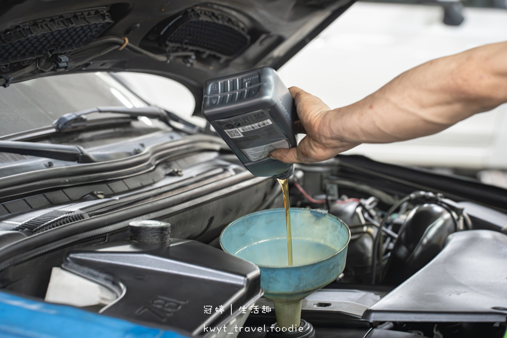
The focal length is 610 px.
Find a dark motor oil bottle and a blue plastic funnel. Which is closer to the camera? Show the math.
Dark motor oil bottle: at (253, 119), depth ≈ 95.7 cm
Blue plastic funnel: at (274, 259), depth ≈ 105.5 cm
Compare the depths: 95.7 < 105.5
Closer to the camera: dark motor oil bottle
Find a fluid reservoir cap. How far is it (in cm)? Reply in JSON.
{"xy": [149, 231], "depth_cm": 90.0}
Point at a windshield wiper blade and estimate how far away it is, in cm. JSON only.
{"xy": [144, 111], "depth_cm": 149.1}
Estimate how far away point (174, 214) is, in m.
1.132
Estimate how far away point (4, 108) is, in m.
1.196
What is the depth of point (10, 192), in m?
1.025
